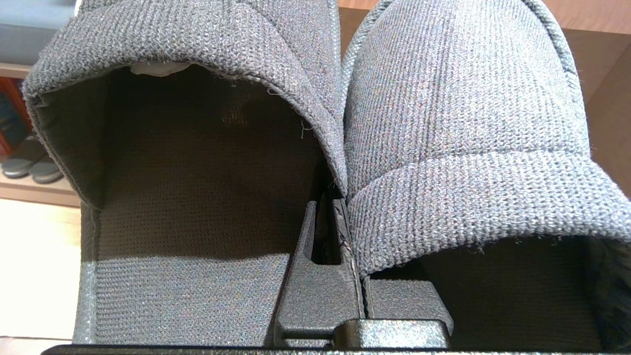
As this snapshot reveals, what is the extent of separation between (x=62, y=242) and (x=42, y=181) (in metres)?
0.192

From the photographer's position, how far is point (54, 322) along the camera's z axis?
69.4 centimetres

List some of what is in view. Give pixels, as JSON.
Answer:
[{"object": "grey knit slippers", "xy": [443, 124]}]

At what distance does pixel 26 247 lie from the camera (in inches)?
32.41

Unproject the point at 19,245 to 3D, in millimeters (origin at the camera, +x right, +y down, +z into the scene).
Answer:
(-780, 179, 824)

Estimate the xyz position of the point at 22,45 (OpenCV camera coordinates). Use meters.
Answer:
(-0.588, -0.264, 0.629)

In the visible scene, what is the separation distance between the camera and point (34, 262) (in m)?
0.795

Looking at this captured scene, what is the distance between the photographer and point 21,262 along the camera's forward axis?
0.793 metres

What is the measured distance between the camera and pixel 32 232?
856mm

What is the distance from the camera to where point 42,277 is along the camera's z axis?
76.7 centimetres

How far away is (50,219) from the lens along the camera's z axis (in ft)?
2.922

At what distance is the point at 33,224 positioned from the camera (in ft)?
2.876
